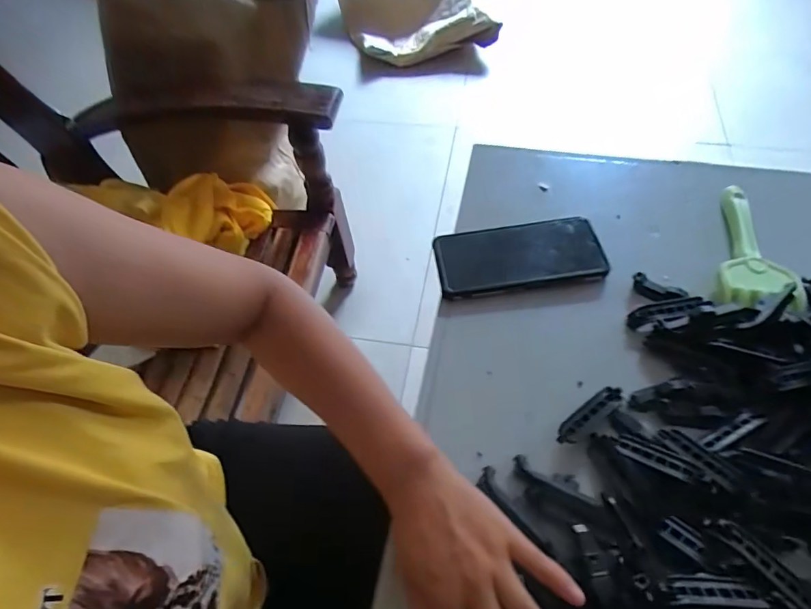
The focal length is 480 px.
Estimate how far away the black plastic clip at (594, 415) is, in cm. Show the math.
Edge pixels: (558, 442), (621, 388)
Physical size across the line of sight ≈ 6.8 cm
Size in pixels = √((621 - 558)² + (442 - 388)²) = 83 px
Distance = focal length · physical size / size in pixels = 480 · 6.8 / 83 = 39.3 cm
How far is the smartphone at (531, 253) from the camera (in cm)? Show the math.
Edge pixels: (436, 267), (600, 243)
Physical size across the line of sight ≈ 17.1 cm
Size in pixels = √((600 - 436)² + (267 - 243)²) = 166 px
Distance = focal length · physical size / size in pixels = 480 · 17.1 / 166 = 49.4 cm
